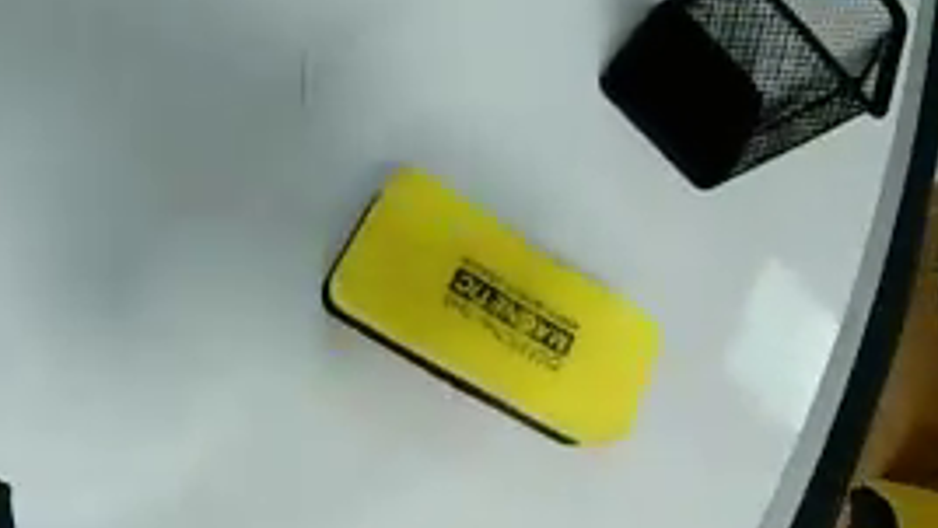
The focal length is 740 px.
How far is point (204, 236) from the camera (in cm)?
22.9
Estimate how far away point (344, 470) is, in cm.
21.9
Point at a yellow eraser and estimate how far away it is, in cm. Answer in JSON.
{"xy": [432, 274], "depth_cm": 22.1}
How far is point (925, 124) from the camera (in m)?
0.405
